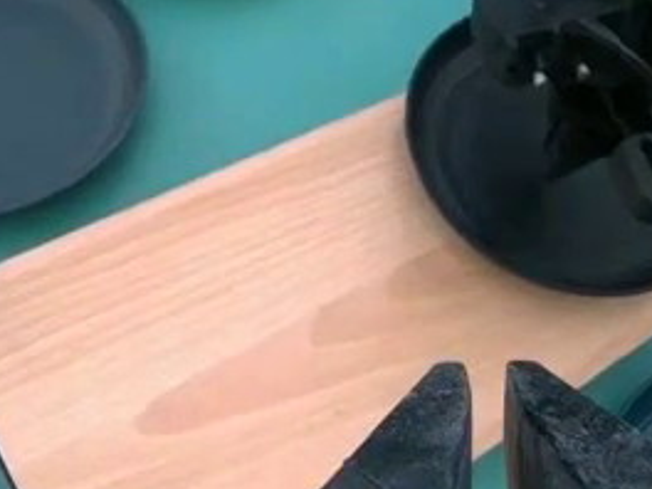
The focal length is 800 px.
(1) which one is more distant the spot at pixel [374, 70] or the spot at pixel [114, 379]
Solution: spot at pixel [374, 70]
(2) what is distance of the spot at pixel [287, 211] to the camera
Give it in millimetres. Number only.
Solution: 427
(3) how far is it the spot at pixel [374, 70] to the spot at pixel [114, 379]
Give it in millimetres. Number only.
Solution: 267
(4) From the camera's point of view, which is nearer: the spot at pixel [433, 292] or the spot at pixel [221, 8]?
Solution: spot at pixel [433, 292]
(5) Camera-to-spot at pixel [67, 319] range? Give it in millimetres. Number only.
Solution: 382
(6) Camera distance of the spot at pixel [312, 272]? Give it in millimetres. Number only.
Solution: 410
